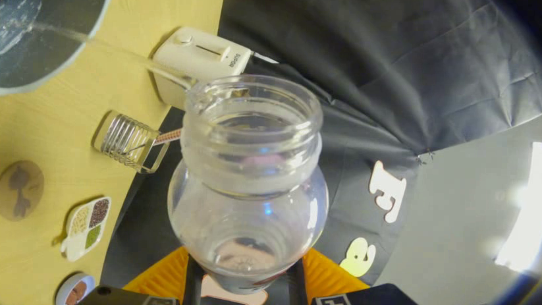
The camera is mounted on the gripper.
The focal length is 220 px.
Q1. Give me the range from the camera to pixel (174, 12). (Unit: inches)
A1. 12.3 inches.

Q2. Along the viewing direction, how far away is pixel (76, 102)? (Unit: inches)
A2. 7.9 inches.

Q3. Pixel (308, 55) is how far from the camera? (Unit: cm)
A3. 89.9 centimetres.

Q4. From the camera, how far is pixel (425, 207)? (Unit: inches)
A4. 45.6 inches.

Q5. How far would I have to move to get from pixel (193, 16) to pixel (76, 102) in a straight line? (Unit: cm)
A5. 36.9 centimetres.

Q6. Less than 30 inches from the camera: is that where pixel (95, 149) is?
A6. Yes.

